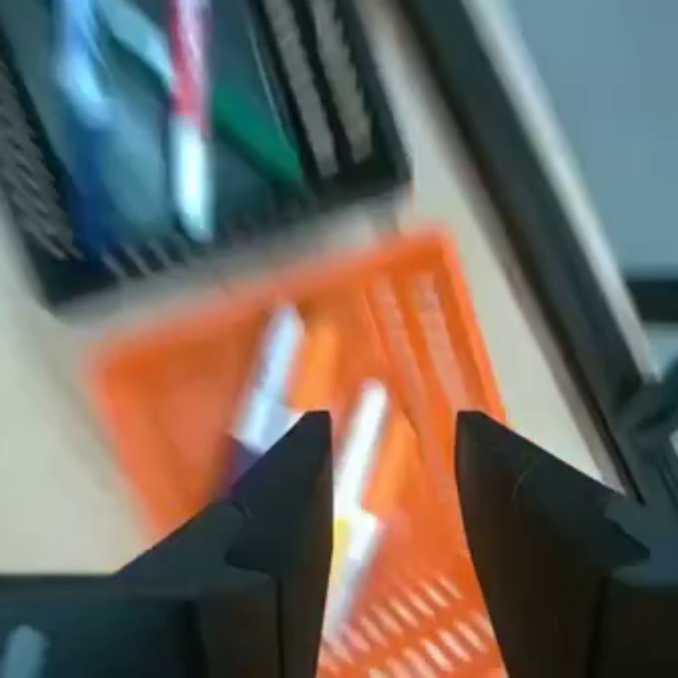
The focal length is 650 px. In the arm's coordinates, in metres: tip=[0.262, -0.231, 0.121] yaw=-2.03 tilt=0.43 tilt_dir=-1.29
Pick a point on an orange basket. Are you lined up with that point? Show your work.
Orange basket: at (390, 293)
Where the gripper would land: (241, 346)
Gap right in the image ≈ 0.051 m
Gap up in the image ≈ 0.019 m
Image right, in the arm's axes = (cos(yaw), sin(yaw)) = (cos(-2.03), sin(-2.03)) = (-0.443, -0.896)
Image up, in the arm's axes = (-sin(yaw), cos(yaw)) = (0.896, -0.443)
Move = gap right × image right + gap up × image up = 0.051 × (-0.443, -0.896) + 0.019 × (0.896, -0.443) = (-0.006, -0.054) m
New position = tip + move = (0.262, -0.231) + (-0.006, -0.054) = (0.256, -0.285) m
Length of the move = √((-0.006)² + (-0.054)²) = 0.054 m
Lined up (within 0.02 m)? 0.054 ≥ 0.02, so no
